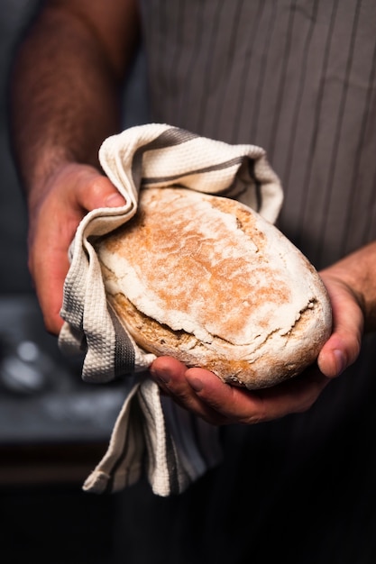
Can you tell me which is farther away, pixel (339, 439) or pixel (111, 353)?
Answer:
Pixel (339, 439)
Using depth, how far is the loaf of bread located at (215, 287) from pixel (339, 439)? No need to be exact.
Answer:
389 mm
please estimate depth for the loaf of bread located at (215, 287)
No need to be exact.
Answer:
878 mm
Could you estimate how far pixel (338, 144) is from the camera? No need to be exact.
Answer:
1088 mm
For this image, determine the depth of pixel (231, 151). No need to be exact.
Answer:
959 mm
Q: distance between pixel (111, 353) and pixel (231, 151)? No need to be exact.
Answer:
243 mm
